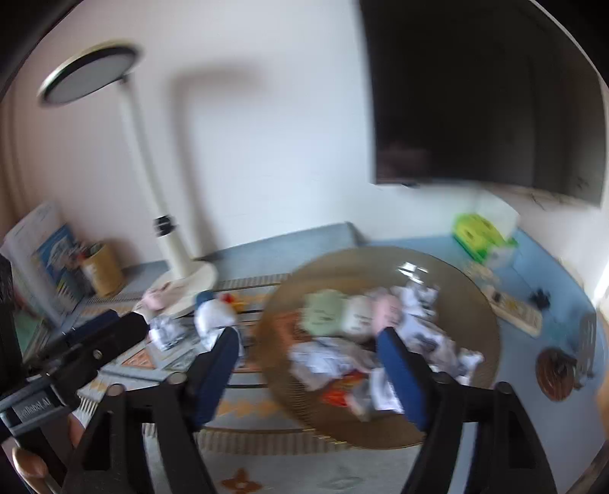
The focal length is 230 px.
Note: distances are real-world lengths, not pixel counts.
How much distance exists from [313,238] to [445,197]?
301 mm

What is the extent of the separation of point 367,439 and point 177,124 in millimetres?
524

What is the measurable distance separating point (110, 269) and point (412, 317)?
61.5 cm

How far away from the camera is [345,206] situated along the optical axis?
0.441 meters

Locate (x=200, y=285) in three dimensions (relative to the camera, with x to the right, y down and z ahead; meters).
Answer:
(-0.199, 0.031, 0.405)

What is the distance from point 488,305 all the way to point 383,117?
272 millimetres

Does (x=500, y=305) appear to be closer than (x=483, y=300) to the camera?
No

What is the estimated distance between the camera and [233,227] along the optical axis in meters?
0.459

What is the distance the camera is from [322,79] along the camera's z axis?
296mm

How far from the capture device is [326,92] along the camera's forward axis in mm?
311

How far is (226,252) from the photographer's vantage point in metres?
0.486

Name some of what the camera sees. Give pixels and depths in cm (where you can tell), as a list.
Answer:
- basket (478, 304): 22.0 cm
- orange box (339, 393): 20.4 cm
- remote (514, 308)
- pen cup (101, 270)
- three-ball plush skewer (356, 315): 23.9 cm
- green tissue box (476, 232): 37.9 cm

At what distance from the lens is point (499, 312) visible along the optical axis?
0.272 meters

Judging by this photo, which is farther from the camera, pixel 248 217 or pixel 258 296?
pixel 248 217

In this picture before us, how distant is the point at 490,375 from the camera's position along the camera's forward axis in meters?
0.149

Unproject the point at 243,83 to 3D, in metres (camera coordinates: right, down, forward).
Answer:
(-0.107, -0.313, 0.293)

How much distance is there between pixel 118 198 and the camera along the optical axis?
0.390m
